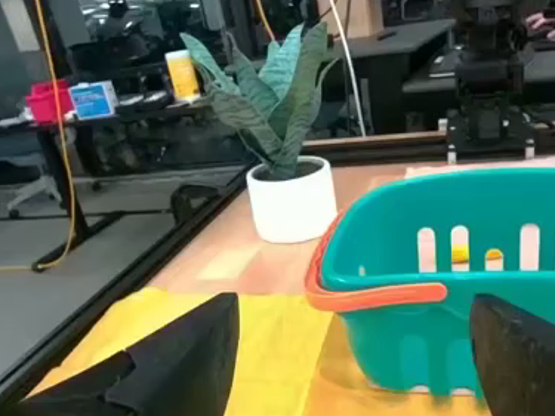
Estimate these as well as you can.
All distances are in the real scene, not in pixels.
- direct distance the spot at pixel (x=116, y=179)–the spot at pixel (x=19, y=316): 1.92 m
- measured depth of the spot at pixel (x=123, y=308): 0.45 m
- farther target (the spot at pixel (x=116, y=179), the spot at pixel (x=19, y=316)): The spot at pixel (x=116, y=179)
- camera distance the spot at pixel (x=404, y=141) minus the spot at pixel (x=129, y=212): -2.49 m
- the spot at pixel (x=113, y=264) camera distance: 2.55 m
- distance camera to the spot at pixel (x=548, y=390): 0.07 m
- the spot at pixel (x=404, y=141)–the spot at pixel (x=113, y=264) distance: 2.10 m
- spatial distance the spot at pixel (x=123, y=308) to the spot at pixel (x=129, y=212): 2.94 m
